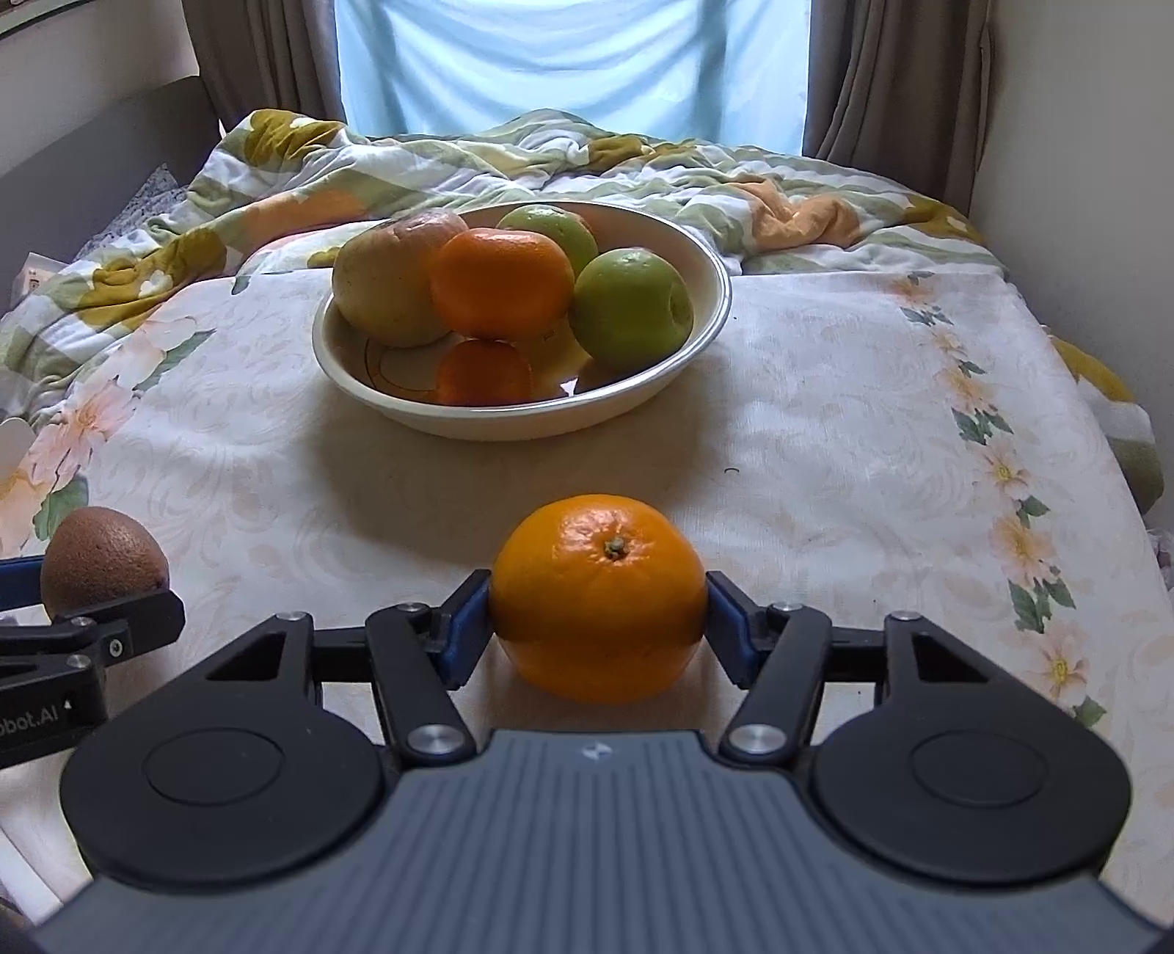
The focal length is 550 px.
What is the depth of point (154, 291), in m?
0.702
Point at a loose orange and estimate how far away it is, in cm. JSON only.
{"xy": [599, 596], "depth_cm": 10.8}
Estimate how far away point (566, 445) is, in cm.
21.2
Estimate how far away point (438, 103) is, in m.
1.267
